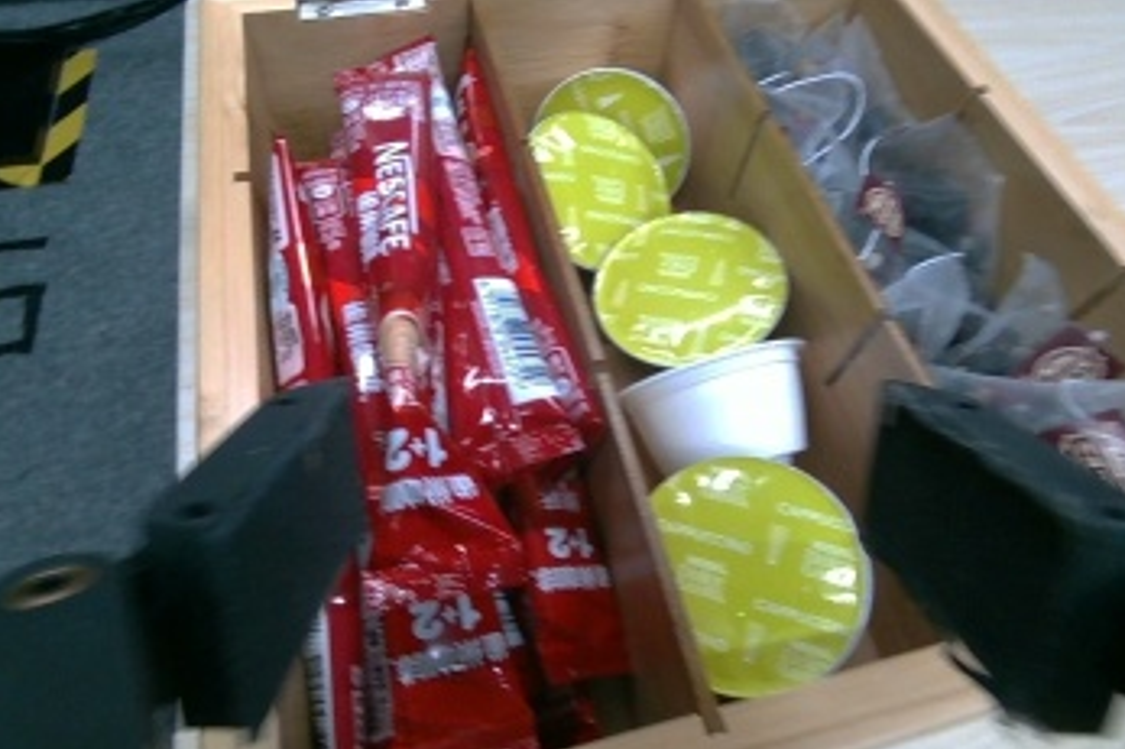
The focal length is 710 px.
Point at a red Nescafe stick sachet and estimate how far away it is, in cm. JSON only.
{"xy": [510, 225], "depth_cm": 18.1}
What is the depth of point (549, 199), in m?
0.175
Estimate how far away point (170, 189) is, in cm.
111.1
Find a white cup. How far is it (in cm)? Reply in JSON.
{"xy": [714, 410], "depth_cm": 17.4}
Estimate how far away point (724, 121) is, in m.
0.215
